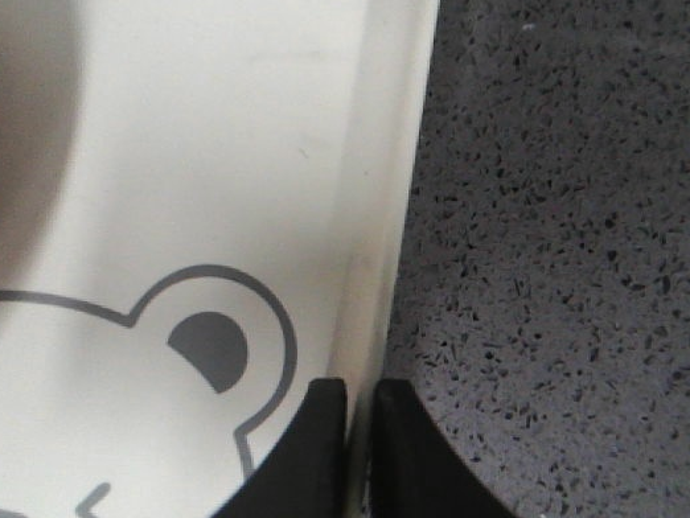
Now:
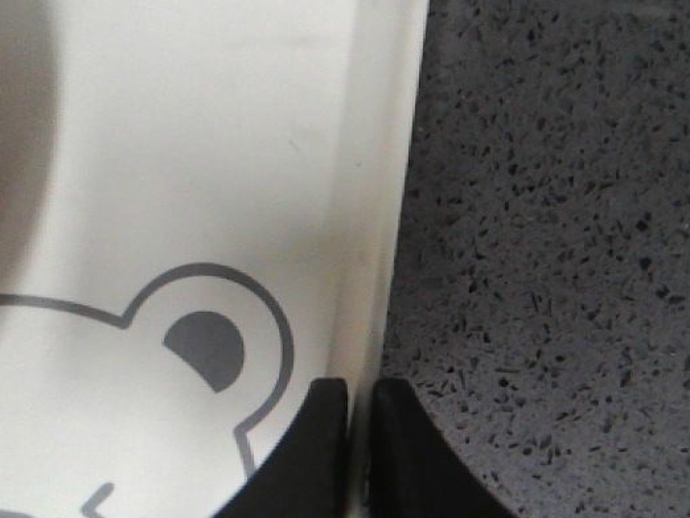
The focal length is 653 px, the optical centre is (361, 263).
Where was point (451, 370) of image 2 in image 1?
[444, 344]
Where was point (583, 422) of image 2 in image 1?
[557, 391]
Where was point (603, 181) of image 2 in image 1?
[576, 185]
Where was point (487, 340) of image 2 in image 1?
[475, 318]
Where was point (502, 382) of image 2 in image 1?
[488, 355]
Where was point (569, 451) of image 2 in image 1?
[544, 416]
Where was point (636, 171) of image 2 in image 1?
[605, 177]
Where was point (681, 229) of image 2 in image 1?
[642, 227]
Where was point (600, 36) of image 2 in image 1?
[575, 63]
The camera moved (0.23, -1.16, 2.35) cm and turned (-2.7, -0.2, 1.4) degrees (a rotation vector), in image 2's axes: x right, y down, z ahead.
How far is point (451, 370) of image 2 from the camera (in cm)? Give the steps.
In image 1: (444, 344)
Lens distortion: small
Corrected for the turn = (444, 344) rotated by (2.7, 0.2, -1.4) degrees = (447, 311)
Parallax in y = 311 - 370 = -59 px
Pixels from centre = 311 - 263 = 48 px
Depth = (focal length * move down - pixels from centre * move ahead) / parallax = (653 * (-1.16) - 48 * 2.35) / (-59) = (-757.48 - 112.8) / (-59) = -870.28 / (-59) = 14.8 cm
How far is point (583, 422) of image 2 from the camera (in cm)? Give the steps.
In image 1: (557, 391)
Lens distortion: small
Corrected for the turn = (557, 391) rotated by (2.7, 0.2, -1.4) degrees = (561, 355)
Parallax in y = 355 - 422 = -67 px
Pixels from centre = 355 - 263 = 92 px
Depth = (focal length * move down - pixels from centre * move ahead) / parallax = (653 * (-1.16) - 92 * 2.35) / (-67) = (-757.48 - 216.2) / (-67) = -973.68 / (-67) = 14.5 cm
